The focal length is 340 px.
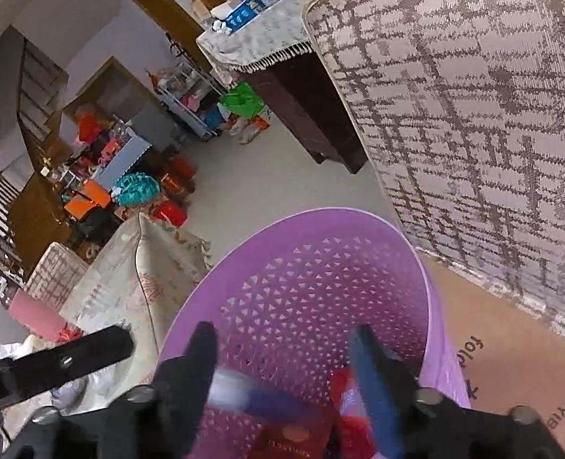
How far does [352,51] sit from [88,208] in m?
2.917

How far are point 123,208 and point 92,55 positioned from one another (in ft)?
10.020

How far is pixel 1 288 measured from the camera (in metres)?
0.545

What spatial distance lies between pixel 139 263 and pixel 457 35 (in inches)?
20.66

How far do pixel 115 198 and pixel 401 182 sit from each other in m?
2.650

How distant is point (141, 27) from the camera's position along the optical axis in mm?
3953

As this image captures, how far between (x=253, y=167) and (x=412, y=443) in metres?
2.602

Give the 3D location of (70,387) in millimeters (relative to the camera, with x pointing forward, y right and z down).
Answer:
(355, -290, 213)

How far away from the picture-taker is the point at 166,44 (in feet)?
13.757

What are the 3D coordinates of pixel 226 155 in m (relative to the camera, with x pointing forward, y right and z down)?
(3.272, -0.558, -0.739)

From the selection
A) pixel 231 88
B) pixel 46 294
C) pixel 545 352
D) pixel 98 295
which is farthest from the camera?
pixel 231 88

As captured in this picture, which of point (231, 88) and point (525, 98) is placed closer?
point (525, 98)

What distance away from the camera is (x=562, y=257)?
27.0 centimetres

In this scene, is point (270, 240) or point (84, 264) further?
point (84, 264)

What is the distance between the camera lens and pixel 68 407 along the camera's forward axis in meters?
0.368

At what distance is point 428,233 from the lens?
0.492 metres

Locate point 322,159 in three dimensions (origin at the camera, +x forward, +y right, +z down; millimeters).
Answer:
(1949, 237, -414)

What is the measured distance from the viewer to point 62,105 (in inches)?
156.57

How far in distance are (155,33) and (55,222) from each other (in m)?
3.010

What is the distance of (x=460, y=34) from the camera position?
22.2 centimetres

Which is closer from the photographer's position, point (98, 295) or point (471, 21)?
point (471, 21)

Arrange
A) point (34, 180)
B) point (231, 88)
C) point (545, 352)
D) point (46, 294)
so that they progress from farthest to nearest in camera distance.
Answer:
point (34, 180)
point (231, 88)
point (46, 294)
point (545, 352)

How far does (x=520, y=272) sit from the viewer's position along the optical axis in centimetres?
35.2
